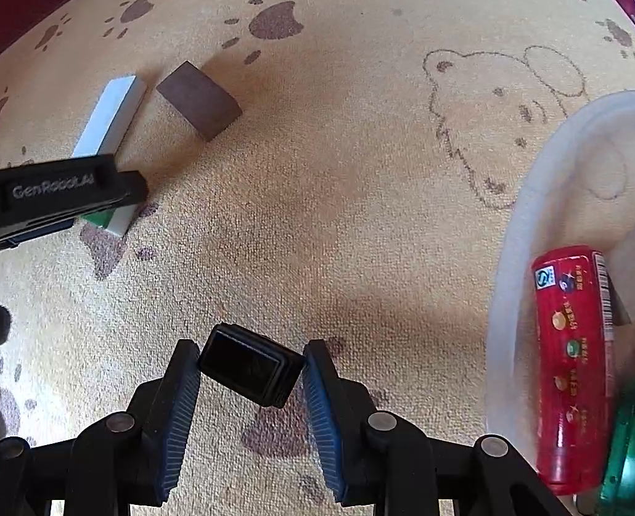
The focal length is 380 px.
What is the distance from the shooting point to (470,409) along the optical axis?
0.454ft

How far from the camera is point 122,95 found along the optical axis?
0.21 m

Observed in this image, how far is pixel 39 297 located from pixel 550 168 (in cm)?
29.4

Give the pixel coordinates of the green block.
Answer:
(104, 220)

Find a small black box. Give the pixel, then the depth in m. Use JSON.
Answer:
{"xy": [252, 370], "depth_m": 0.109}

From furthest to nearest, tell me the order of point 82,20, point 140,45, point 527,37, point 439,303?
point 82,20 > point 140,45 > point 527,37 > point 439,303

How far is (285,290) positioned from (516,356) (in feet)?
0.33

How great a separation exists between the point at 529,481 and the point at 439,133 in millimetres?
156

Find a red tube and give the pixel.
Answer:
(573,367)

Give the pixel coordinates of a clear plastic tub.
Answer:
(529, 188)

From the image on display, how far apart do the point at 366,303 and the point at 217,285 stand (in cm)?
7.1

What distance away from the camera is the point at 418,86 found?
183mm

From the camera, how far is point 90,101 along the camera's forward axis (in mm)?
246

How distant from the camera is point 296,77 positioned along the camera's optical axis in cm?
20.1

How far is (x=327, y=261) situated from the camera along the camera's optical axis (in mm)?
169

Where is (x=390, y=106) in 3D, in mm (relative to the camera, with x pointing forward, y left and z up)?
(183, -40, 77)

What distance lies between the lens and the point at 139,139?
21.8 centimetres

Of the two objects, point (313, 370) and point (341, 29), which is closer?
point (313, 370)

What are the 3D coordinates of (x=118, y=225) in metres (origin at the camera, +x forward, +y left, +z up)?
(0.195, 0.112, 0.018)

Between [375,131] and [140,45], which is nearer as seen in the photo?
[375,131]

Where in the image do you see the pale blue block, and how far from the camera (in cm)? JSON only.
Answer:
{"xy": [113, 114], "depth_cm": 21.1}

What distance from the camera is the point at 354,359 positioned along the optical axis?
155 mm
